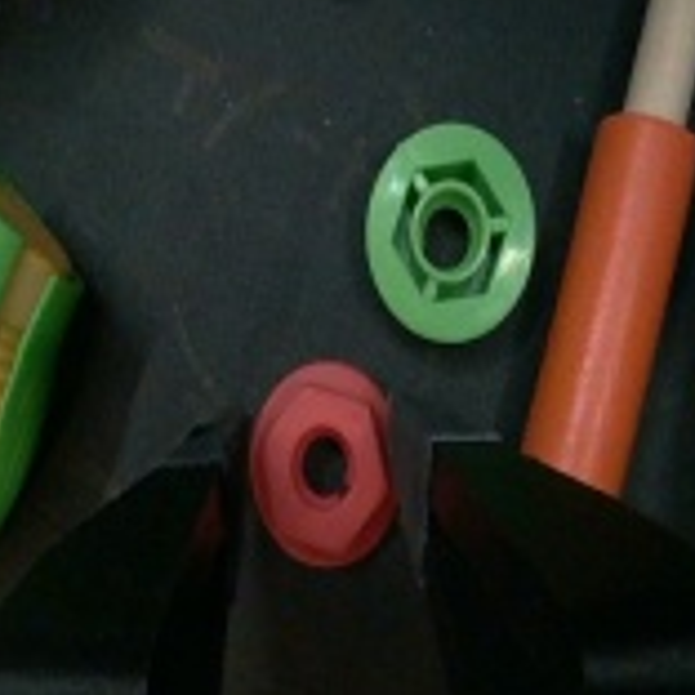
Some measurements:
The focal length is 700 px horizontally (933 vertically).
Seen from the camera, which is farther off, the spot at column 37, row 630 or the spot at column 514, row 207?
That would be the spot at column 514, row 207.
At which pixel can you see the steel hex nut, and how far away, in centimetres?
I can't find the steel hex nut in this picture.
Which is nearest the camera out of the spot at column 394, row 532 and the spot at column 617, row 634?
The spot at column 617, row 634 is in front.
